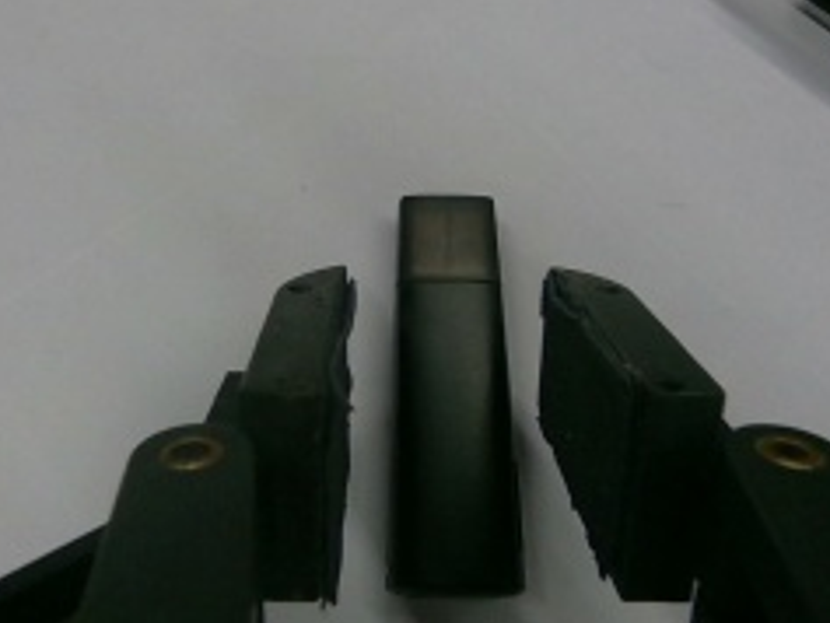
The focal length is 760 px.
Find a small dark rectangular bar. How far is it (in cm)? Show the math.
Pixel: (450, 393)
Edge pixels: (457, 197), (457, 596)
Span in pixels = 596 - 197 = 399 px
Physical span ≈ 6.0 cm
Distance from the camera = focal length * physical span / span in pixels = 760 * 6.0 / 399 = 11.4 cm
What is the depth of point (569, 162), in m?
0.138
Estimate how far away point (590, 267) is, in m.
0.129
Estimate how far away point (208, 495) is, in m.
0.061
